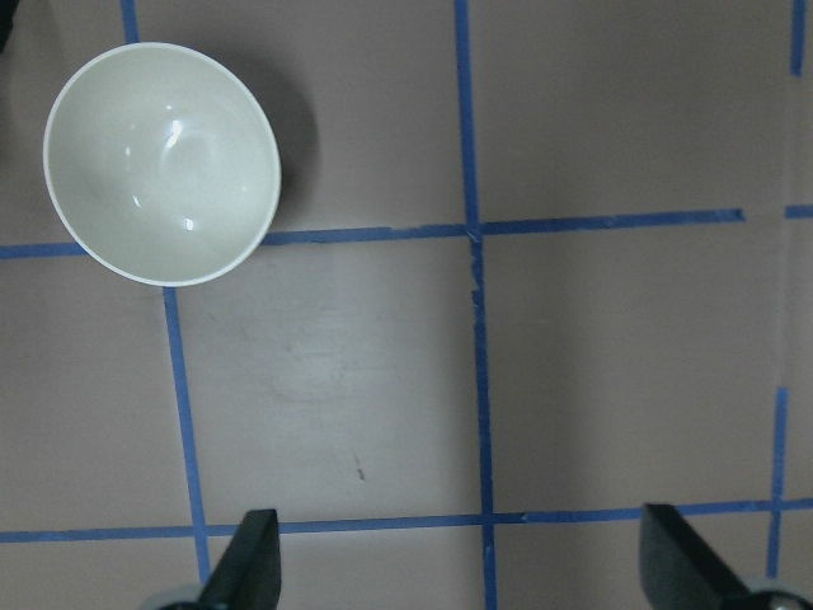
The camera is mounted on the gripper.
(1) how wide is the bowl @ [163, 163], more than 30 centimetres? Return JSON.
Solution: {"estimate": false}
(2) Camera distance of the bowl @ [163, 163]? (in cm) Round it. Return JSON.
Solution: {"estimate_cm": 44}
